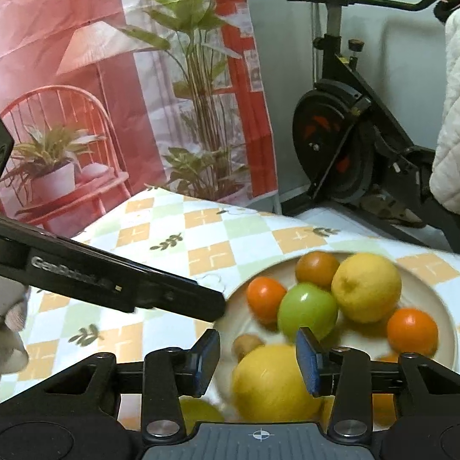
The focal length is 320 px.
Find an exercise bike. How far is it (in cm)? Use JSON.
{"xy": [351, 146], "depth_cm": 105.8}
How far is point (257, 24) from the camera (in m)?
1.084
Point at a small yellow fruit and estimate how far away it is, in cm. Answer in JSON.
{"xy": [368, 282], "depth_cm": 22.6}
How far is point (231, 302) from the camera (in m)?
0.279
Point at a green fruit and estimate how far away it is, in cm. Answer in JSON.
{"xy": [308, 305], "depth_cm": 23.3}
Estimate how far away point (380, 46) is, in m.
0.999
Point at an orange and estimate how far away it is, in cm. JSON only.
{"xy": [410, 328], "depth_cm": 21.3}
